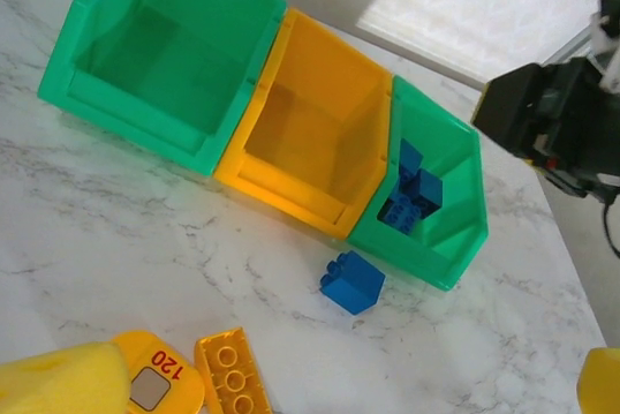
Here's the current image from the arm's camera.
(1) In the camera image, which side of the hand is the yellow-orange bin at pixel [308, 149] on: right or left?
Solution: left
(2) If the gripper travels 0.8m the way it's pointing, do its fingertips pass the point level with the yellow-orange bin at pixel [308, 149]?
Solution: Yes
